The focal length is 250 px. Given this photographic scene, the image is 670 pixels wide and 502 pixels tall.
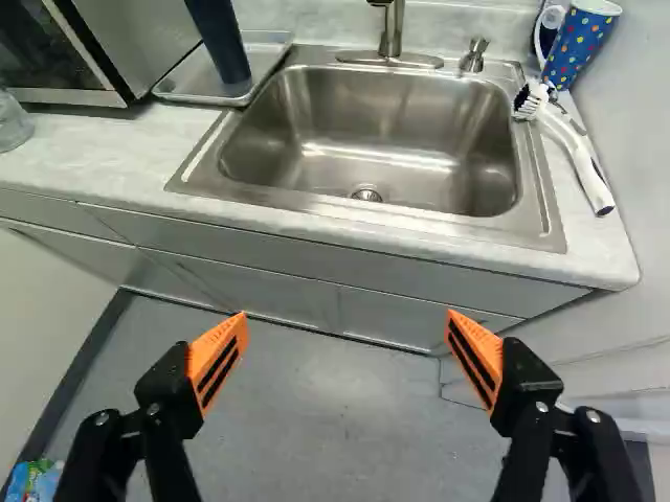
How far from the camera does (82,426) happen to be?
0.095 m

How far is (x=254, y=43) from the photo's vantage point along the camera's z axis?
2.201 ft

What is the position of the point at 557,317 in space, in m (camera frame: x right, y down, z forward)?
(0.382, 0.102, 0.446)

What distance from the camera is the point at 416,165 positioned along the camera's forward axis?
0.724 meters

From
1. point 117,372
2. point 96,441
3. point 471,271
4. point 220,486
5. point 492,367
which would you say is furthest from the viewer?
point 117,372

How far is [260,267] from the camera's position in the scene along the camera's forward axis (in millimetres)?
554

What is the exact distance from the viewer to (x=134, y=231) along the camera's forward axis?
1.716 feet

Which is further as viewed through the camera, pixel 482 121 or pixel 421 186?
pixel 421 186

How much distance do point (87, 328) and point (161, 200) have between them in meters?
1.148

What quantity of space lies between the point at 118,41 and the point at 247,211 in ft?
1.399

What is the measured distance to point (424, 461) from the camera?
93.7 centimetres

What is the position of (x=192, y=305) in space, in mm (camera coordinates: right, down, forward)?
(-743, 220, 1216)

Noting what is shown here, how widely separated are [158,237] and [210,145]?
22.5 cm

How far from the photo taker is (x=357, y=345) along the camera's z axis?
1.134 metres

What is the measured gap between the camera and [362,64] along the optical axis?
0.601 meters

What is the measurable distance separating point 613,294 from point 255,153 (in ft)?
2.285

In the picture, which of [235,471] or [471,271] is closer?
[471,271]
